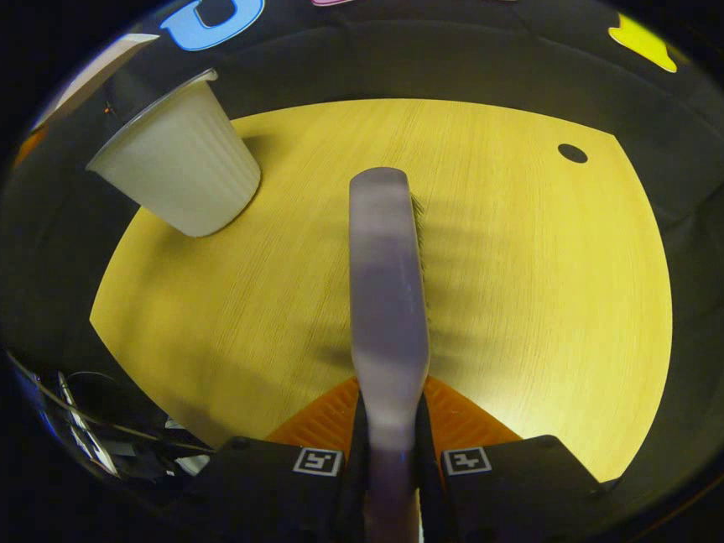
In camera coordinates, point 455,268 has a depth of 26.7 cm.
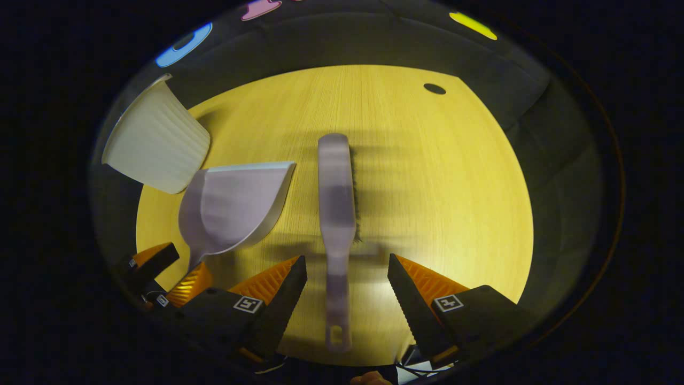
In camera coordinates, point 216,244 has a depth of 20.1 cm.
